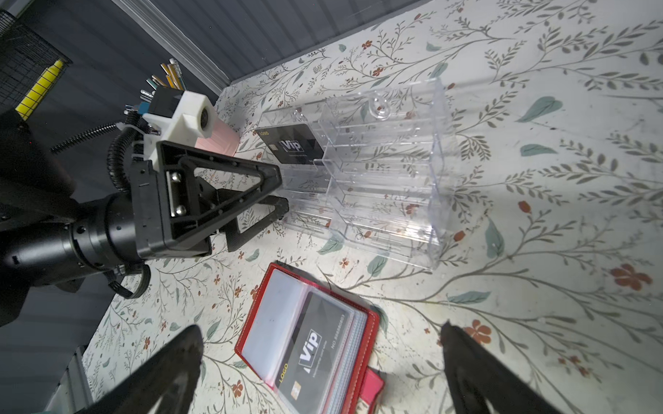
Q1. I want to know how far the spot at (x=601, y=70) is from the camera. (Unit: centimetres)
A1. 19.9

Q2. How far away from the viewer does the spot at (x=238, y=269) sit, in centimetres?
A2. 35.0

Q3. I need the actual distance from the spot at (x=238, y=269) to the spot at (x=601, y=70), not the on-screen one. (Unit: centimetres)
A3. 42.7

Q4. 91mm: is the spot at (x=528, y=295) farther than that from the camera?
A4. Yes.

